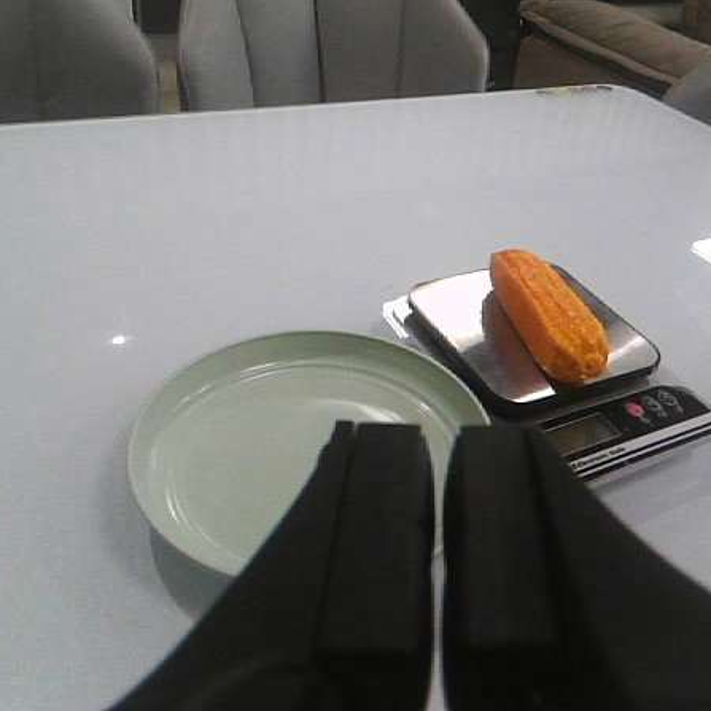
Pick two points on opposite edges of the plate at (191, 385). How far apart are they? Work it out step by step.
True size ≈ 19.4 cm
Opposite edges: (141, 511), (448, 372)
Size in pixels = √((448 - 141)² + (511 - 372)²) = 337 px
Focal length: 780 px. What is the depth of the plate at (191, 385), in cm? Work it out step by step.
Distance = focal length · true size / size in pixels = 780 · 19.4 / 337 = 44.9 cm
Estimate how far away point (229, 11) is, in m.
1.11
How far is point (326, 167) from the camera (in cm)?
80.1
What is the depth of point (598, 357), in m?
0.47
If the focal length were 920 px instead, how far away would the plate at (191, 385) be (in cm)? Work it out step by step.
Distance = focal length · true size / size in pixels = 920 · 19.4 / 337 = 53.0 cm
